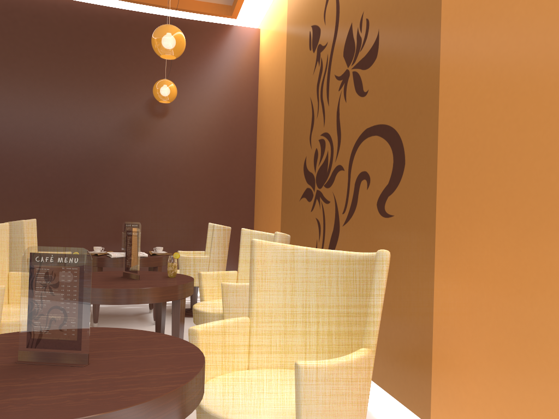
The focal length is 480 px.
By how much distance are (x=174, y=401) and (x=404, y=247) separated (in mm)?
1808

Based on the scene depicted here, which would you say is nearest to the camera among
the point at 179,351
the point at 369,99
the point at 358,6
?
the point at 179,351

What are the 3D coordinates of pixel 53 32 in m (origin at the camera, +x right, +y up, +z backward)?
(-2.84, 2.23, -6.09)

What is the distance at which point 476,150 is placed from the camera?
2.13m

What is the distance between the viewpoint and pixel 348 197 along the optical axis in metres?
3.55

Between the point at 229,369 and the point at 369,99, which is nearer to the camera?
the point at 229,369

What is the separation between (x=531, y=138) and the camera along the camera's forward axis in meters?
1.82

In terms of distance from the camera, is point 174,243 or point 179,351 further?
point 174,243

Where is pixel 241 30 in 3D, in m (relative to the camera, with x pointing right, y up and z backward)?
(-0.54, 2.53, -6.86)

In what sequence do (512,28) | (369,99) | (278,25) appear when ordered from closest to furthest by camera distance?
(512,28) → (369,99) → (278,25)

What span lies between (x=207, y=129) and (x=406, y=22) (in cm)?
432

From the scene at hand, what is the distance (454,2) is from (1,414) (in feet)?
7.91

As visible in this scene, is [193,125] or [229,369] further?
[193,125]

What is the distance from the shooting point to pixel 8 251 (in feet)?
11.1

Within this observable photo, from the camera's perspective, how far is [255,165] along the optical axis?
6.90m

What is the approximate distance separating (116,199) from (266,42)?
289cm

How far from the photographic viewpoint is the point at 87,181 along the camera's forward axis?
6.24 meters

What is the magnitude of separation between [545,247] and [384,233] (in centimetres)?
127

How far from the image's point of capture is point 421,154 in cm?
257

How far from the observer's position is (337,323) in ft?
6.58

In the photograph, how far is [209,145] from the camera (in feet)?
22.1

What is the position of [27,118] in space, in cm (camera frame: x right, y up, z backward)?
(-311, 113, -596)

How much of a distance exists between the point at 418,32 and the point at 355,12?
39.7 inches
